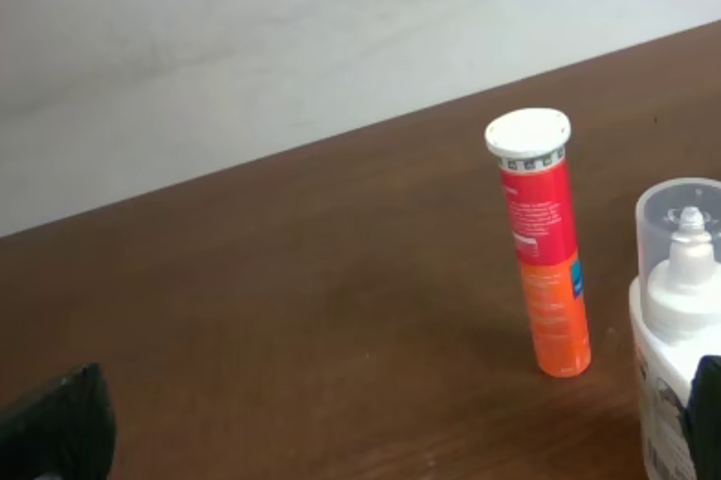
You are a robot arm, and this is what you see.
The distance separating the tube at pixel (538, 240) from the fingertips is 169 mm.
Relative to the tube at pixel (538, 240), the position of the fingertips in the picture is lower.
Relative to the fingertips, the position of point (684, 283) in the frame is higher.
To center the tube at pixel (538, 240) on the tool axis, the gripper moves 57 mm to the right and 62 mm down.
